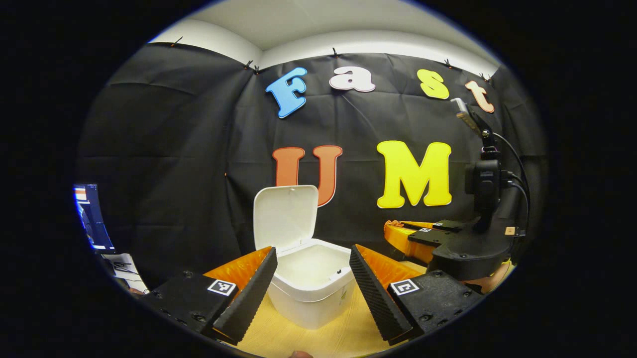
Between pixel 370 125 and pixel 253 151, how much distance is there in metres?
0.548

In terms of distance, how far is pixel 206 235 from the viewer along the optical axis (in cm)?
56.4

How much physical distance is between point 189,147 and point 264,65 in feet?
2.632

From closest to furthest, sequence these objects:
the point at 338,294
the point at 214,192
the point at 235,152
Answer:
the point at 338,294
the point at 214,192
the point at 235,152

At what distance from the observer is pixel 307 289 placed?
204mm

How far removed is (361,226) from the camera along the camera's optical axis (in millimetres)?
595

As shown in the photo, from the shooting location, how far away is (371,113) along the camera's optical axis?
1.964 ft

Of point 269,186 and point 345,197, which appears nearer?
point 345,197

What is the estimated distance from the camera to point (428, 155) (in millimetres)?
526

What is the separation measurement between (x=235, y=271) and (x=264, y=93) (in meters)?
0.964

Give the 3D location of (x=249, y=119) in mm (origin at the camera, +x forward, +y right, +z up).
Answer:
(722, -360, 378)

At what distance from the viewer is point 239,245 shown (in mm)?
703

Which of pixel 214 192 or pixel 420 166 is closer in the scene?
pixel 420 166

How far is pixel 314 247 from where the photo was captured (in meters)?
0.403

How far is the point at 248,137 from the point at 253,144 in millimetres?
58

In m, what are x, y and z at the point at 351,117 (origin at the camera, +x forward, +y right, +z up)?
(0.625, 0.145, 0.318)

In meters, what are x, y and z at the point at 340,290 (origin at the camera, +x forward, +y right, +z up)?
(0.254, 0.046, -0.252)

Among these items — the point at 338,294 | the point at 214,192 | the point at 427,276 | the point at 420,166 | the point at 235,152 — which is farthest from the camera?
the point at 235,152

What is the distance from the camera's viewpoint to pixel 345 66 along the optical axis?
2.088 feet

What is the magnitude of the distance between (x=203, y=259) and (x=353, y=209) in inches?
29.20

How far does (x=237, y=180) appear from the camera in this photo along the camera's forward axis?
703 mm

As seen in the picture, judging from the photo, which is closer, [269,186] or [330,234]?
[330,234]

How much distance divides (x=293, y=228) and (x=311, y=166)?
0.350 m
